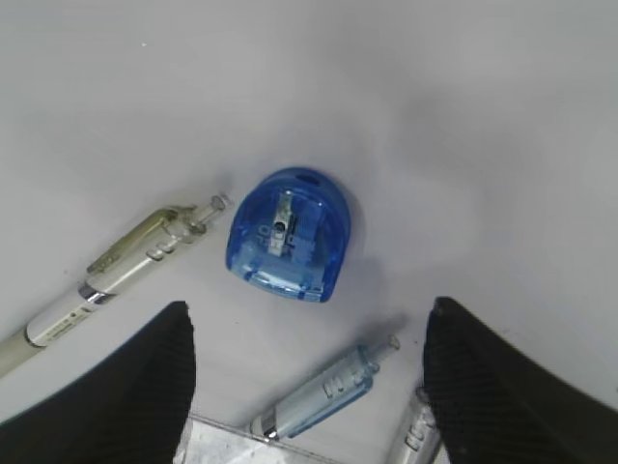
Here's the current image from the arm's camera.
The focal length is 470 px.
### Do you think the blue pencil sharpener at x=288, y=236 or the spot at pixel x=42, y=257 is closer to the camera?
The blue pencil sharpener at x=288, y=236

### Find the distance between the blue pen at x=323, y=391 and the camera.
Approx. 16.9 centimetres

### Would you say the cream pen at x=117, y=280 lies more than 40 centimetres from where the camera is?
No

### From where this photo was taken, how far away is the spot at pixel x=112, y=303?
Approx. 18.4 centimetres

